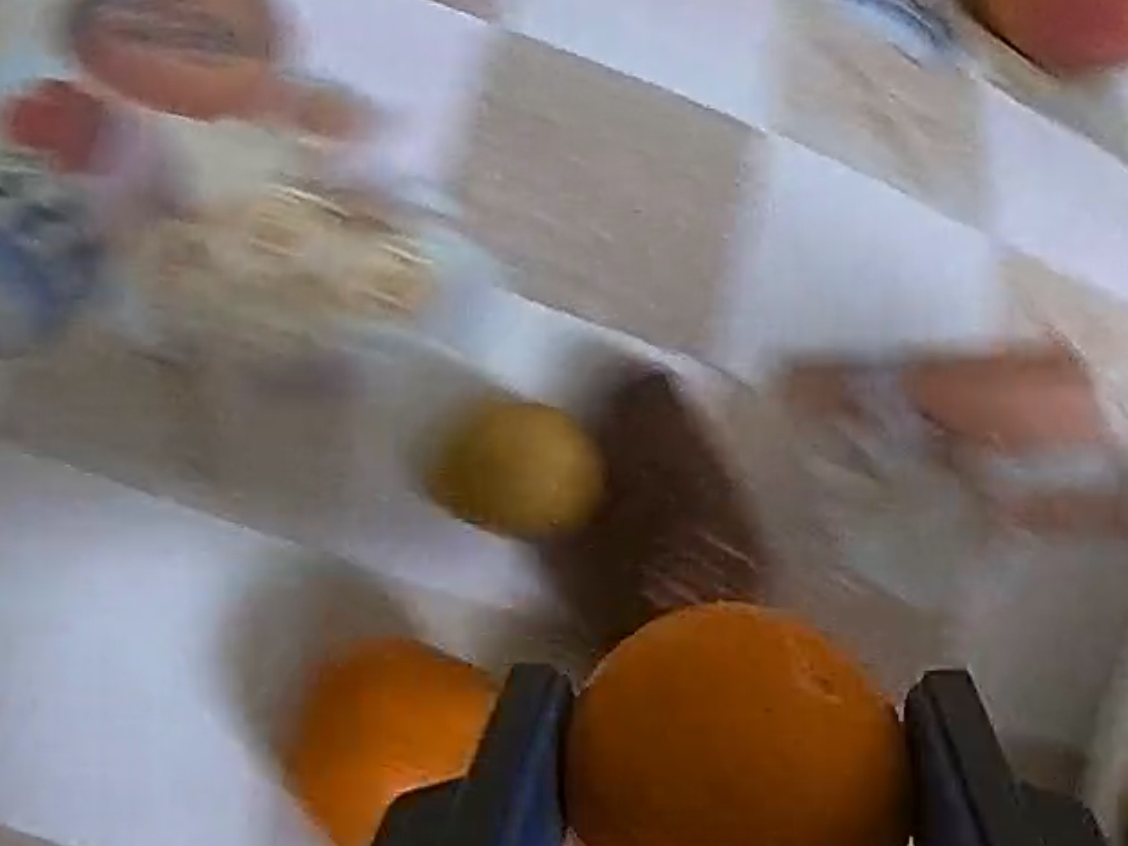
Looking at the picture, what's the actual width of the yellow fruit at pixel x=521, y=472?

Approx. 2.8 cm.

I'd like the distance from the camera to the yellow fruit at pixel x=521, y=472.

Approx. 18.1 cm.

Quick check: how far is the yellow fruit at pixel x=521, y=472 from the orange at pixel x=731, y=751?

Approx. 9.0 cm.

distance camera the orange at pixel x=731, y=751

Approx. 10.0 cm.

